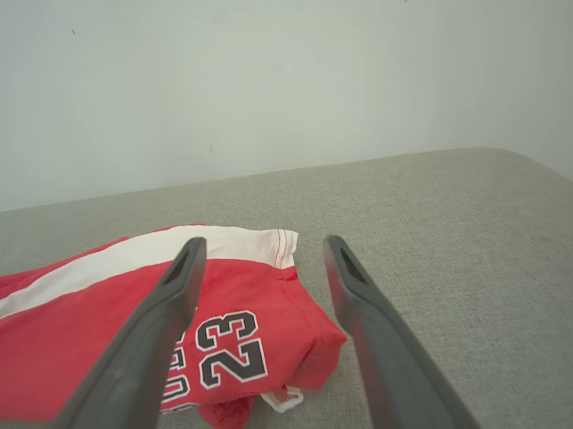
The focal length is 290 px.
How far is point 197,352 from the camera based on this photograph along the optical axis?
142mm

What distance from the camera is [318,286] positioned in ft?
0.777

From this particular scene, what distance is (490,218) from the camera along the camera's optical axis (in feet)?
0.954

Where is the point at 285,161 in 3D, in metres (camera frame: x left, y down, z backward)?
(0.003, -0.114, -0.644)

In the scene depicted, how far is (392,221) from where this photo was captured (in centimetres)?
29.9

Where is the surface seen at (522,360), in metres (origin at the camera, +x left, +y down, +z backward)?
(-0.147, 0.091, -0.175)

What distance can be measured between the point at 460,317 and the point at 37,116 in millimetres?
781

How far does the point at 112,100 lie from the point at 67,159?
182 mm

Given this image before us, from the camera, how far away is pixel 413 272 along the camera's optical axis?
0.786 ft

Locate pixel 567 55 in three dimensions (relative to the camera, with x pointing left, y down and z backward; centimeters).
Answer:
(-52.1, -29.6, -55.1)

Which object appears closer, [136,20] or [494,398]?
[494,398]

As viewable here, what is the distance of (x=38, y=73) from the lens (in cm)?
53.8

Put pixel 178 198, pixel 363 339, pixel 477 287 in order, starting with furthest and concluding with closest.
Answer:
pixel 178 198
pixel 477 287
pixel 363 339

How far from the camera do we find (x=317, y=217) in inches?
12.58

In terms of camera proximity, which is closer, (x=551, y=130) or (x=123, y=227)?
(x=123, y=227)

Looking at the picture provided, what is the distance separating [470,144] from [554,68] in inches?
7.40

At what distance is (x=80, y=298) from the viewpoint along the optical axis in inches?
7.53

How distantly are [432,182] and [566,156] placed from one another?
531mm

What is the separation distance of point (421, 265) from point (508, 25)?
544mm

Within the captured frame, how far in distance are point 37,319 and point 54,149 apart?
0.576 meters

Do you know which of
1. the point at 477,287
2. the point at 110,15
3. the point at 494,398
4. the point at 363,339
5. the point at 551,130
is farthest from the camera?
the point at 551,130

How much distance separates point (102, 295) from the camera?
0.188m

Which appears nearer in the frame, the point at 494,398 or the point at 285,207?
the point at 494,398
